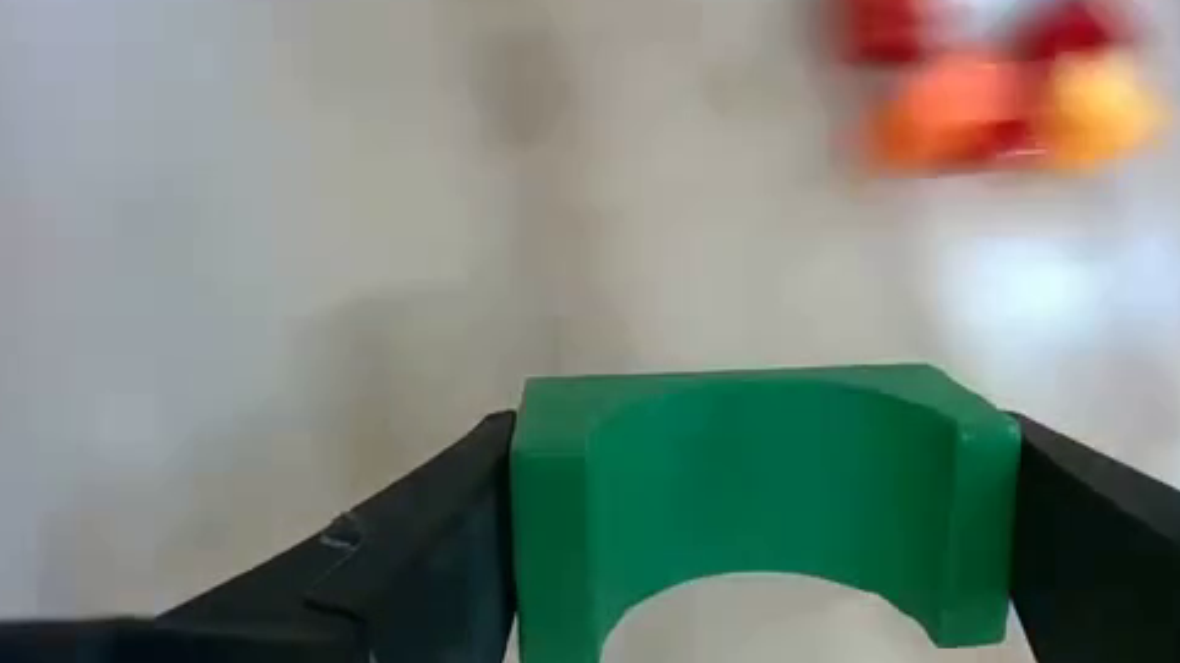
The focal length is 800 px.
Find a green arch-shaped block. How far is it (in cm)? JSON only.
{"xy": [826, 473], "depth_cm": 11.1}
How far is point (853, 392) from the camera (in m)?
0.107
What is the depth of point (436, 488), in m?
0.080
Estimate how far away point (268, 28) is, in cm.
19.0
